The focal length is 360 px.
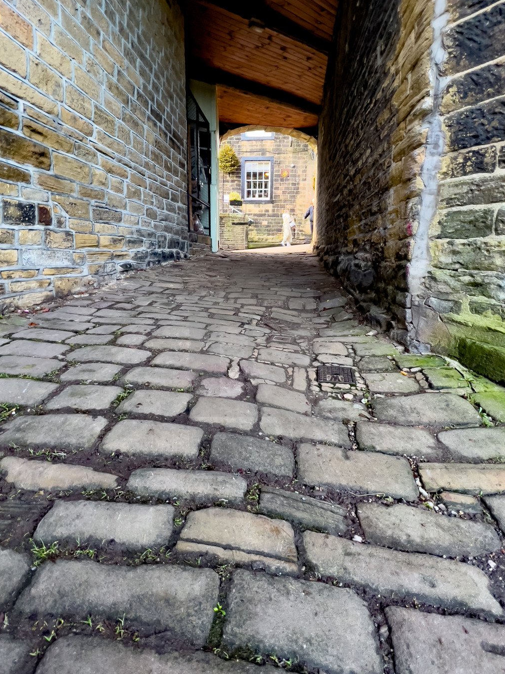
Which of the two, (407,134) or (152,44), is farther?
(152,44)

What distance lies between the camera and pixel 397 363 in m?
2.17

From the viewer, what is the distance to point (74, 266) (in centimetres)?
344

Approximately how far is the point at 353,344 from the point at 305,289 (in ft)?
6.76

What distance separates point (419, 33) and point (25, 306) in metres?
3.35

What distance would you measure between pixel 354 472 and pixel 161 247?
508 centimetres

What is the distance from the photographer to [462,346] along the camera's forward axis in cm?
207

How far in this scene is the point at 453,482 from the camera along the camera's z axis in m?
1.21

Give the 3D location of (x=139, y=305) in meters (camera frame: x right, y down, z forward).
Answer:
(-1.04, -0.29, 3.28)

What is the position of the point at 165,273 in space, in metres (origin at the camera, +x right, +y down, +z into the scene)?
(-1.22, -0.89, 5.02)

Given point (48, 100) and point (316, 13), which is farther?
point (316, 13)

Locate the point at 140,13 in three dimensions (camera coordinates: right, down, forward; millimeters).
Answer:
(-1400, -4044, 4530)

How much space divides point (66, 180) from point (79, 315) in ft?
4.46

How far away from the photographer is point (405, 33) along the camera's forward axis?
2536 millimetres

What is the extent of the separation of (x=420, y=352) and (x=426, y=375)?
327mm

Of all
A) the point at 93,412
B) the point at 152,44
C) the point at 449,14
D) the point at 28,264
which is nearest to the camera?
the point at 93,412

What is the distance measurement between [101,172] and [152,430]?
347 centimetres

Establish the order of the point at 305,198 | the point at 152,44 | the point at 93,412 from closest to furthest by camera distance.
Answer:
the point at 93,412 → the point at 152,44 → the point at 305,198

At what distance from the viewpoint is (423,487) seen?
3.92ft

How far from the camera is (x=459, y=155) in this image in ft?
6.70

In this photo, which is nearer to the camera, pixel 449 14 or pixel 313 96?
pixel 449 14

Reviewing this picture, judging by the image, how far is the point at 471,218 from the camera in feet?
6.57

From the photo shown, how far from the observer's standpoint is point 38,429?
4.41 ft
